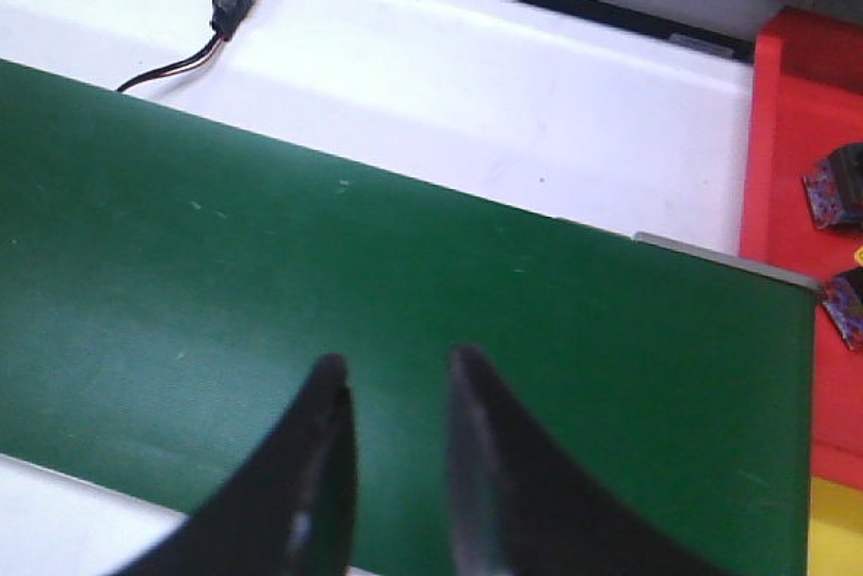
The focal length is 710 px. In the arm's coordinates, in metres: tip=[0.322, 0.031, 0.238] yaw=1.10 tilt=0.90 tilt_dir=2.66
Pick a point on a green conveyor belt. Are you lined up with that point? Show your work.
Green conveyor belt: pixel (147, 266)
Going straight down, the gripper lands at: (409, 529)
Gap right in the image ≈ -0.100 m
Gap up in the image ≈ 0.097 m
Image right, in the arm's axes = (cos(yaw), sin(yaw)) = (cos(1.10), sin(1.10)) = (0.454, 0.891)
Image up, in the arm's axes = (-sin(yaw), cos(yaw)) = (-0.891, 0.454)
Move = gap right × image right + gap up × image up = -0.100 × (0.454, 0.891) + 0.097 × (-0.891, 0.454) = (-0.132, -0.045) m
New position = tip + move = (0.322, 0.031) + (-0.132, -0.045) = (0.190, -0.014) m
Distance to move = √((-0.132)² + (-0.045)²) = 0.139 m
Lined up (within 0.02 m)? 0.139 ≥ 0.02, so no
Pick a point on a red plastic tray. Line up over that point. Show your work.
Red plastic tray: pixel (809, 56)
Going straight down, the gripper lands at: (409, 529)
Gap right in the image ≈ 0.235 m
Gap up in the image ≈ 0.243 m
Image right, in the arm's axes = (cos(yaw), sin(yaw)) = (cos(1.10), sin(1.10)) = (0.454, 0.891)
Image up, in the arm's axes = (-sin(yaw), cos(yaw)) = (-0.891, 0.454)
Move = gap right × image right + gap up × image up = 0.235 × (0.454, 0.891) + 0.243 × (-0.891, 0.454) = (-0.110, 0.320) m
New position = tip + move = (0.322, 0.031) + (-0.110, 0.320) = (0.212, 0.351) m
Distance to move = √((-0.110)² + 0.320²) = 0.338 m
Lined up before moving (within 0.02 m)? 0.338 ≥ 0.02, so no
